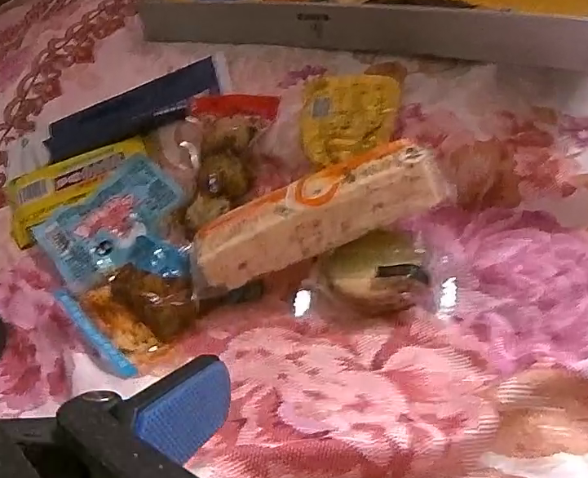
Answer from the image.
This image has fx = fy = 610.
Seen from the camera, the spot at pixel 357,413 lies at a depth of 25.0 centimetres.
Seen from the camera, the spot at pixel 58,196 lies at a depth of 37.6 centimetres.
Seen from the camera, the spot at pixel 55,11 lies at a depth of 61.6 centimetres.
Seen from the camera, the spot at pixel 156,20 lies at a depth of 45.1 centimetres.
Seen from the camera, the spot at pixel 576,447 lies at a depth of 21.5 centimetres.
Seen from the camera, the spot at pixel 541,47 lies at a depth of 32.1 centimetres.
